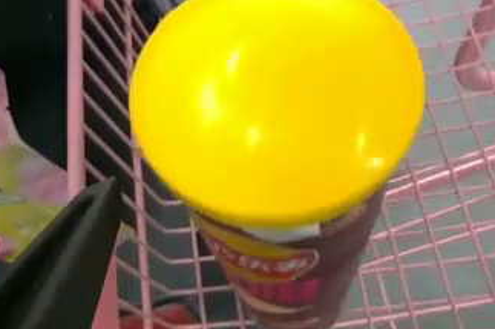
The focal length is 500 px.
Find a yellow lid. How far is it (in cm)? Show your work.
Position in the image: (278, 91)
Edges: (129, 99), (423, 99)
Size in the image = 423 - 129 = 294 px
Actual size: about 6.7 cm
Depth = focal length * actual size / size in the image = 500 * 6.7 / 294 = 11.4 cm
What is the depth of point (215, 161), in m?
0.11
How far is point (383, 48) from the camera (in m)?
0.11
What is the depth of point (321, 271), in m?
0.16
